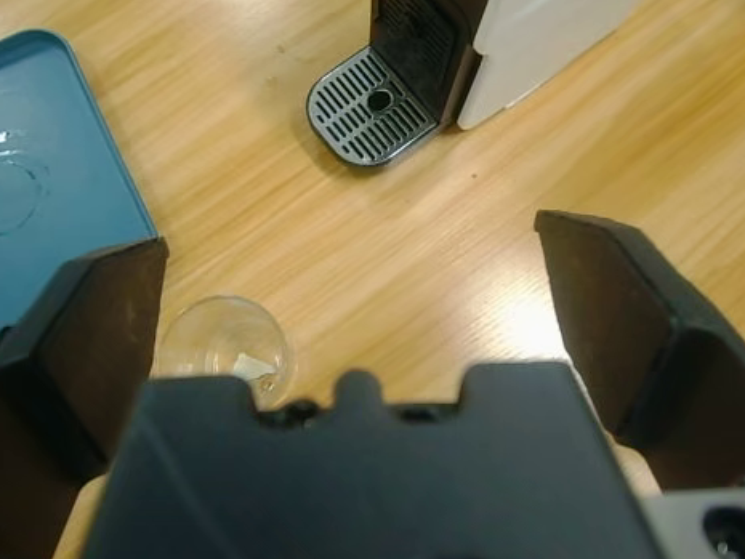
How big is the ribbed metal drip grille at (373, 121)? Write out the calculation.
Real size ~ 8.1 cm
Edge pixels: (328, 74), (401, 151)
Apparent size = sqrt((401 - 328)**2 + (151 - 74)**2) = 106 px
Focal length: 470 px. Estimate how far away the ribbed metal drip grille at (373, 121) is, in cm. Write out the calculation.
Depth = focal length * real size / apparent size = 470 * 8.1 / 106 = 35.9 cm
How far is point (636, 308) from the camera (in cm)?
8.2
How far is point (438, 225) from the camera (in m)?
0.361
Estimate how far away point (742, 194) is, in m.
0.366
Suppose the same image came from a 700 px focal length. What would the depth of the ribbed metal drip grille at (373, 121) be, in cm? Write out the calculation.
Depth = focal length * real size / apparent size = 700 * 8.1 / 106 = 53.5 cm
